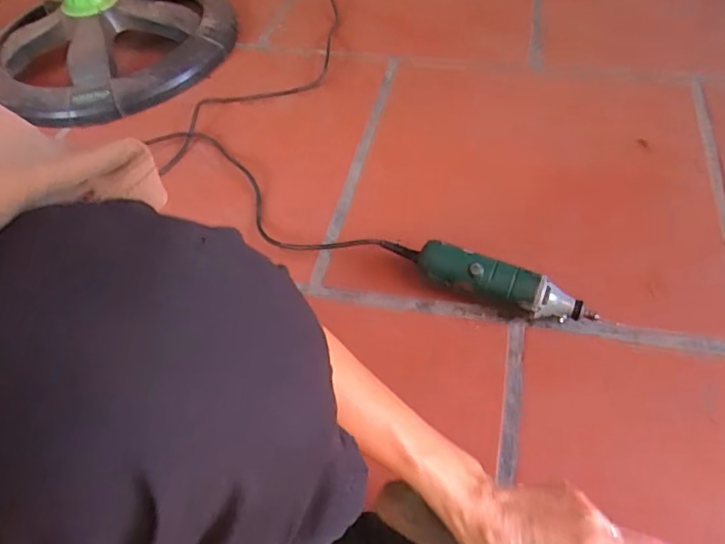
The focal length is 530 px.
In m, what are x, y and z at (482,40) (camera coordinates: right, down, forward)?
(0.228, -0.440, 0.970)

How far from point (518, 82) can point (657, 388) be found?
536 mm

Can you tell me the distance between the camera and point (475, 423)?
53.2cm

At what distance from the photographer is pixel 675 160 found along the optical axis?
73.3 centimetres

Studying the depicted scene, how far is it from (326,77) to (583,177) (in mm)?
523

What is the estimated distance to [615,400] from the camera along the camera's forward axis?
57.1 cm

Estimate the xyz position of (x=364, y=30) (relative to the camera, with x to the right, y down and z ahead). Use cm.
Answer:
(0.5, -45.8, 98.1)

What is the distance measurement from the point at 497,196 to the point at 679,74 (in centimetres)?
46.2

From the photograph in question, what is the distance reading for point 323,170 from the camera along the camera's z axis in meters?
0.825

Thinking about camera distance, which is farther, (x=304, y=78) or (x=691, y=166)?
(x=304, y=78)

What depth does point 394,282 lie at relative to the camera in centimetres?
66.7

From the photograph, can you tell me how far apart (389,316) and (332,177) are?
0.278 meters

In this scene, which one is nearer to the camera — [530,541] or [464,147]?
[530,541]

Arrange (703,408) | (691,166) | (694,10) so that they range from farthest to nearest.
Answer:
(694,10) > (691,166) > (703,408)

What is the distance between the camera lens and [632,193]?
2.192ft

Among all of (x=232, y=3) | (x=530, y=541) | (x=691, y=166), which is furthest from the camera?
(x=232, y=3)

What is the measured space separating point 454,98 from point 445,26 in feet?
0.606

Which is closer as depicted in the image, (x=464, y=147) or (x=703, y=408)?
(x=703, y=408)

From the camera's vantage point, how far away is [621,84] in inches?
34.96

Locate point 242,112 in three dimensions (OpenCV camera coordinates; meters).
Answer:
(-0.210, -0.284, 0.946)

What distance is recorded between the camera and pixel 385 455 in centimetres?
36.3

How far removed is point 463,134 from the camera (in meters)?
0.810

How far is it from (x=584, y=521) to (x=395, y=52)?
0.871m
